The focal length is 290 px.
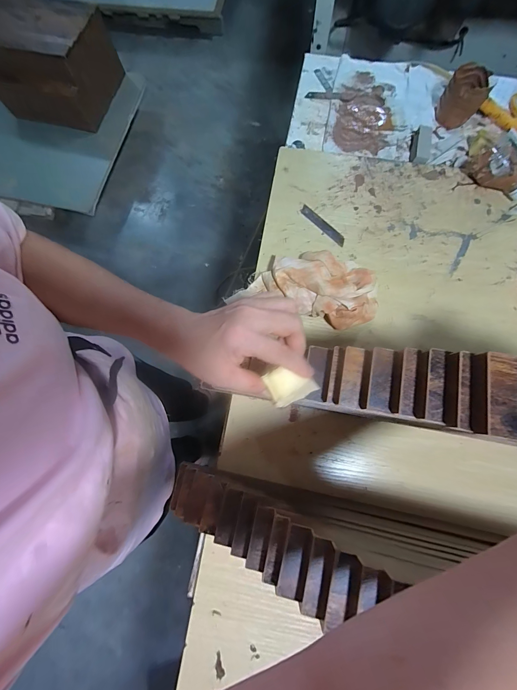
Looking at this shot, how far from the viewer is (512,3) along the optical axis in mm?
965

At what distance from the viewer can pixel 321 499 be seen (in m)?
0.406

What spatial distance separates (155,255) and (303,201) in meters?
1.287

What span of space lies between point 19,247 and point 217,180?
4.982ft

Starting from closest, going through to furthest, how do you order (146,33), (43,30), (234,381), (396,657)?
(396,657), (234,381), (43,30), (146,33)

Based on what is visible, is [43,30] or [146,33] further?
[146,33]

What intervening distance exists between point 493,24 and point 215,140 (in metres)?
1.209

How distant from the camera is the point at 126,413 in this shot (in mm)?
350

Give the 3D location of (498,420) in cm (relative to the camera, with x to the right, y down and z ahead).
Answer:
(16.5, 5.2, 19.8)

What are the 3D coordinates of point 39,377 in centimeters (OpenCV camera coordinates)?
(-16.2, 2.4, 21.4)

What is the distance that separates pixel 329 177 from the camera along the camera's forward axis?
51.8 cm

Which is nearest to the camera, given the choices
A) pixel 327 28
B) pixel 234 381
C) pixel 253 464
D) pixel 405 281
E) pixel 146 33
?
pixel 234 381

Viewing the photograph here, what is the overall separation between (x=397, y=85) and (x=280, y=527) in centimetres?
78.9

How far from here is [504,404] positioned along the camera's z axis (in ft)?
0.660

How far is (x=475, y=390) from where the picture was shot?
0.215m

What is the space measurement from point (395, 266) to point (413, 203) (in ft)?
0.420

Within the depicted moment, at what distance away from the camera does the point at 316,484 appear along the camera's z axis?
408 millimetres

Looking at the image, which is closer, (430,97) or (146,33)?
(430,97)

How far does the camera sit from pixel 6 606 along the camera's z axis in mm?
154

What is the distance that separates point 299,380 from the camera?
27.4 centimetres

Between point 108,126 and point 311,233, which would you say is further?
point 108,126

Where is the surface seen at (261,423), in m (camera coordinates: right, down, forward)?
(0.004, 0.117, 0.430)

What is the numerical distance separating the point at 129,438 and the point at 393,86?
0.784 metres
